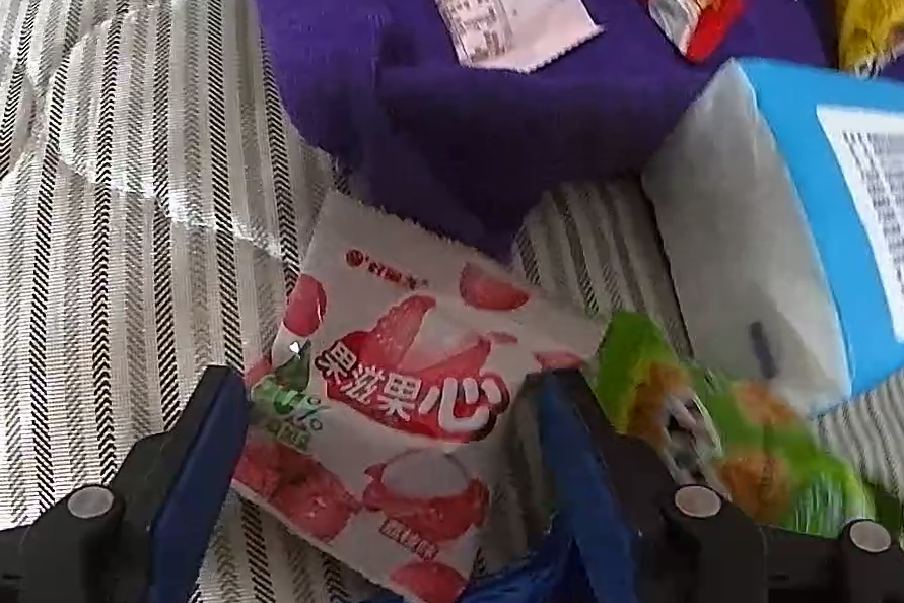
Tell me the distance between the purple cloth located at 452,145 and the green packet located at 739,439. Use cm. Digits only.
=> 8.5
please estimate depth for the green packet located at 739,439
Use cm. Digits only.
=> 10.0
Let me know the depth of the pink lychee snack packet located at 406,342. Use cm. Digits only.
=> 13.3
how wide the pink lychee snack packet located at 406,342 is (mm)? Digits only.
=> 55
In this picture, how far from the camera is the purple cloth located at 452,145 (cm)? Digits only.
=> 13.3
